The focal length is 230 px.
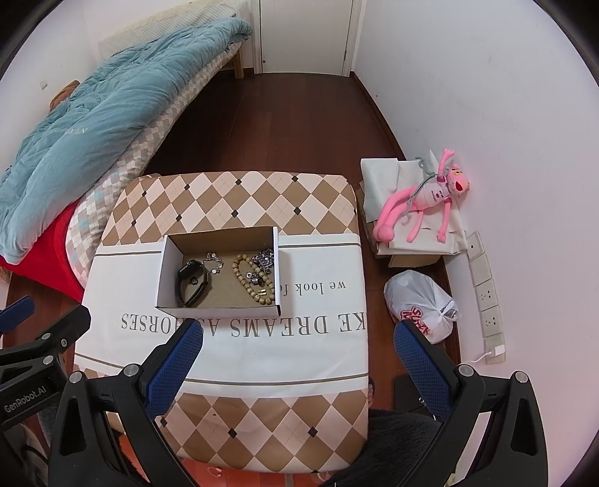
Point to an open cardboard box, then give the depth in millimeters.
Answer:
[167, 269], 320 millimeters

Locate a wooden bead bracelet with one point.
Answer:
[253,279]

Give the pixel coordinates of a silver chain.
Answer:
[265, 259]

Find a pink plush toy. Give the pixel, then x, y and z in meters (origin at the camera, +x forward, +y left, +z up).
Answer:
(419, 198), at (0.738, -0.444, 0.203)

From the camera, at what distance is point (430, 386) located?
0.07 metres

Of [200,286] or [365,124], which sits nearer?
[200,286]

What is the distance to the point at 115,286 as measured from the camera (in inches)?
13.92

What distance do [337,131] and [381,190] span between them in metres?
0.72

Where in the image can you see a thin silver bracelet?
[213,262]

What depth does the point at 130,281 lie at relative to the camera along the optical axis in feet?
1.18

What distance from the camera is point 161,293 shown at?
0.29m

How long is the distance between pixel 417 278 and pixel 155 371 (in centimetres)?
82.9

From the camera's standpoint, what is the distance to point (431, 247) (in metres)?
0.70

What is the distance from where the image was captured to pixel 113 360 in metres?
0.29

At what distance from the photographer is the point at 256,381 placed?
0.30 meters

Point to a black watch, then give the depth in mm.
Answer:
(192, 282), 366 mm

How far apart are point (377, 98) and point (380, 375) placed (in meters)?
1.70

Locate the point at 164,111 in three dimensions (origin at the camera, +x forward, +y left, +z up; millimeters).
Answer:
(638, 503, 538)

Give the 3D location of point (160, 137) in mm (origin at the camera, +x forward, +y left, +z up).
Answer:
(622, 478, 408)

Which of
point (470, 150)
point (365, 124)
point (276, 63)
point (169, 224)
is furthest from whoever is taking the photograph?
point (276, 63)

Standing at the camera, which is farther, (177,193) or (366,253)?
(366,253)

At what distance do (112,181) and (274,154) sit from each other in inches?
34.16

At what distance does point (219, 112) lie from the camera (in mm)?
1361
